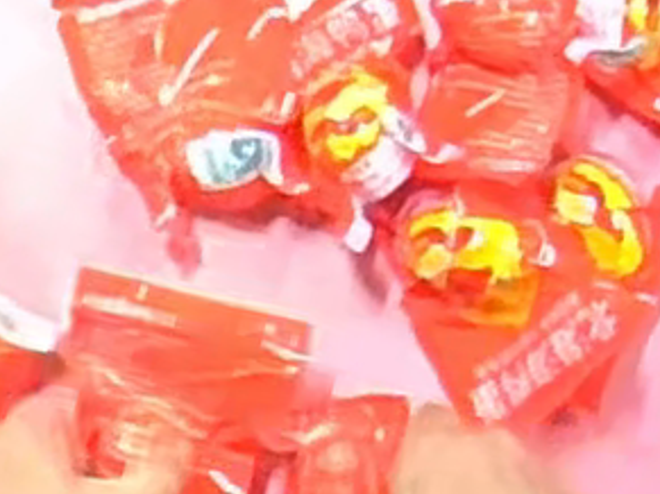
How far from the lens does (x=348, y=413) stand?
64.9 cm

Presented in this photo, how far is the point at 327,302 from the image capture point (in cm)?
67.5

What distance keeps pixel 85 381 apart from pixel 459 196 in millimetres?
168

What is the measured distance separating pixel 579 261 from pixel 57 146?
237 mm

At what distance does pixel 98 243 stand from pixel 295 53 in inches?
4.69

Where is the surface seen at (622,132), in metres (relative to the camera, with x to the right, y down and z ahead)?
(0.127, -0.049, 0.670)

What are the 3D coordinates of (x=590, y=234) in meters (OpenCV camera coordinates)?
(0.106, -0.005, 0.629)

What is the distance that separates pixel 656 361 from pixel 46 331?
25.6 centimetres

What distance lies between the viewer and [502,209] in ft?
2.101

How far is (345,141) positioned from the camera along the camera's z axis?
2.065ft

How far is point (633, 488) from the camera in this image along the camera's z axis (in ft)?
2.154

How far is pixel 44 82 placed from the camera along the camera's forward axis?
27.62 inches

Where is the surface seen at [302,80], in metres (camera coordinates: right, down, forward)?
(-0.012, -0.071, 0.668)

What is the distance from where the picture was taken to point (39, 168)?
27.53 inches

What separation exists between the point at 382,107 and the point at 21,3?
7.19 inches

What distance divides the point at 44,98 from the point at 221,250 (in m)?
0.105

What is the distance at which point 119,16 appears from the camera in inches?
26.80

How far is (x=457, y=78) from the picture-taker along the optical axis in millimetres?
657
